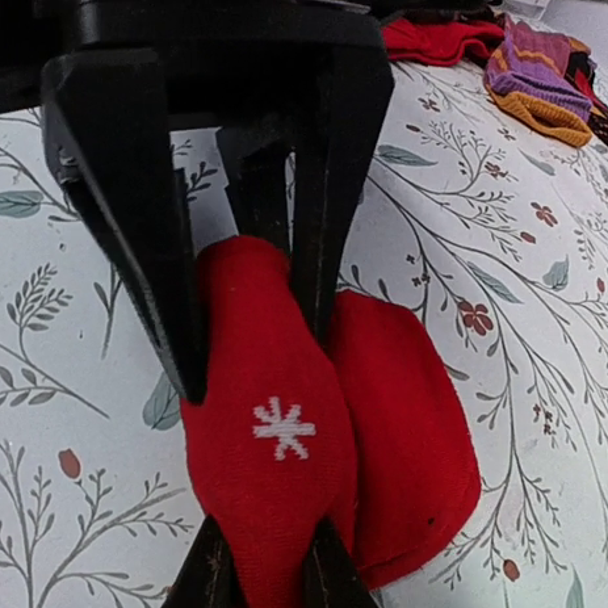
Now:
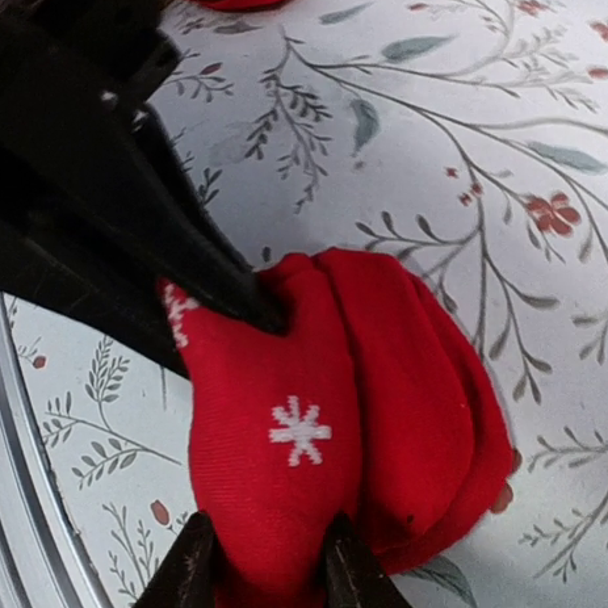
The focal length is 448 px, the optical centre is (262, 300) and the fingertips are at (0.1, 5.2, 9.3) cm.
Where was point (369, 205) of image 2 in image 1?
[343, 256]
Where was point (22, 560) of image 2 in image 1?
out of view
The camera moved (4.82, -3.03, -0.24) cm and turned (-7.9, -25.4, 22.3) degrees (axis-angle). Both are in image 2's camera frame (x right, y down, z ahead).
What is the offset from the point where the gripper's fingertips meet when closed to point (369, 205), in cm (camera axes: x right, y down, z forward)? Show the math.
Same point in image 1: (343, 256)
Lens distortion: small
With the camera's turn undone = (343, 256) rotated by (7.9, 25.4, -22.3) degrees = (539, 99)
Shift in x = 539 - 369 = 170 px
Pixels from centre = 539 - 262 = 277 px
Depth = (focal length × move right - pixels from centre × move ahead) / shift = (448 × 4.82 - 277 × (-0.24)) / 170 = (2159.36 - (-66.48)) / 170 = 2225.84 / 170 = 13.1 cm
Right of the camera ≈ 3.3 cm
Down from the camera ≈ -2.9 cm
From the fingertips = (right, down, depth) - fingertips = (3.3, -2.9, 13.1) - (0.1, 5.2, 9.3) = (3.2, -8.1, 3.8) cm
Between the fingers? no
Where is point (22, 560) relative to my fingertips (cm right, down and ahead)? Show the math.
Same point in image 1: out of view, so can't triangulate
Depth ≈ 14.1 cm
Right of the camera ≈ -9.6 cm
Down from the camera ≈ 10.4 cm
From the fingertips = (right, down, depth) - fingertips = (-9.6, 10.4, 14.1) - (0.1, 5.2, 9.3) = (-9.7, 5.2, 4.8) cm
Between the fingers? no
